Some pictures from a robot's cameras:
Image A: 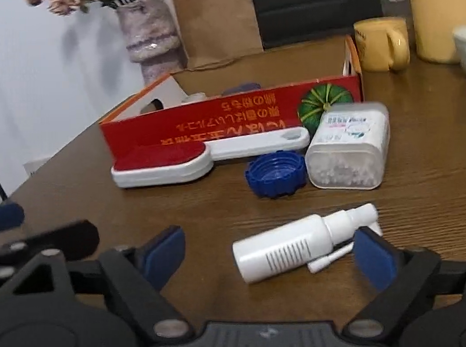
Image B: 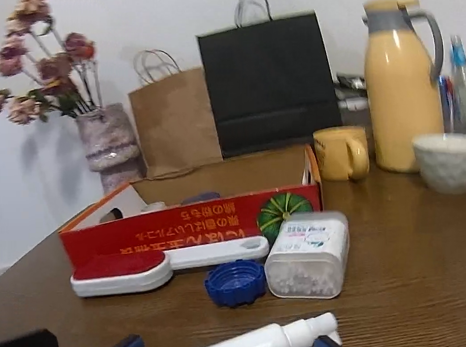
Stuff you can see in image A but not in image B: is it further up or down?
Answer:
down
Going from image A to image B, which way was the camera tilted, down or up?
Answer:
up
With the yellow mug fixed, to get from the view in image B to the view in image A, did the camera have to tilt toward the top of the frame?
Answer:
no
